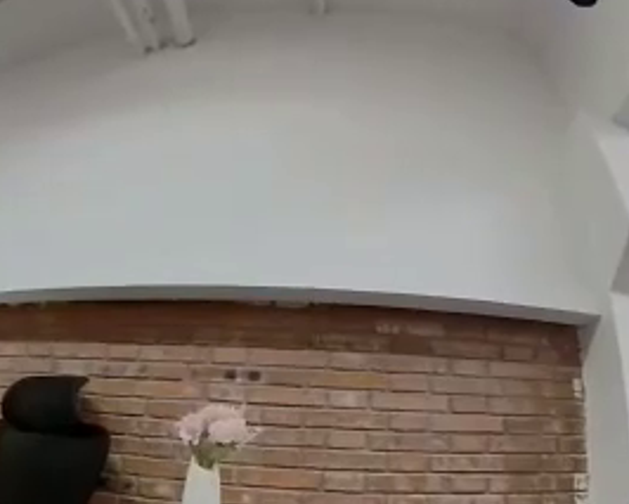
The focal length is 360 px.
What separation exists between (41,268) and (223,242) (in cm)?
68.1

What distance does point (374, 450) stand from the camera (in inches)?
34.14

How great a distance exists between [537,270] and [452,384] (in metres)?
0.46

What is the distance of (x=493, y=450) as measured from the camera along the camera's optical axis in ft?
2.75

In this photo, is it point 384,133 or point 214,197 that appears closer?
point 214,197

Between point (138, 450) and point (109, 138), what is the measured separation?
4.069 feet

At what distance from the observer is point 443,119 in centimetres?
140.8

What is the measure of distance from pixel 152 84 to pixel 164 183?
71.1 centimetres

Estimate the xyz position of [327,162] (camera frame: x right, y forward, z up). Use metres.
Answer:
(0.042, 1.282, 0.310)

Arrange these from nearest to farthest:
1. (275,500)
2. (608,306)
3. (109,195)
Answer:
(275,500) < (608,306) < (109,195)

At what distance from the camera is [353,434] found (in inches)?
35.41

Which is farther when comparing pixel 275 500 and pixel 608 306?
pixel 608 306

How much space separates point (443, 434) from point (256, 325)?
66.8cm

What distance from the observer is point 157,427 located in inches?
37.31

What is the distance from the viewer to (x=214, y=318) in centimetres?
113.5

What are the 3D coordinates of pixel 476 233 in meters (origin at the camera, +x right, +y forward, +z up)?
(0.509, 1.100, 0.081)

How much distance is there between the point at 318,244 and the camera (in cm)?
109.4

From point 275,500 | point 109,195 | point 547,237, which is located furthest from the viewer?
point 109,195

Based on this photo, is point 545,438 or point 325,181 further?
point 325,181

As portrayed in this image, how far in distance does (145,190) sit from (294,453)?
102.8 cm

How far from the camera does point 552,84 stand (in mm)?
1624

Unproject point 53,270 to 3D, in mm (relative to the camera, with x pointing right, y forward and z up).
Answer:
(-897, 1134, -8)

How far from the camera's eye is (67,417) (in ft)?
2.85
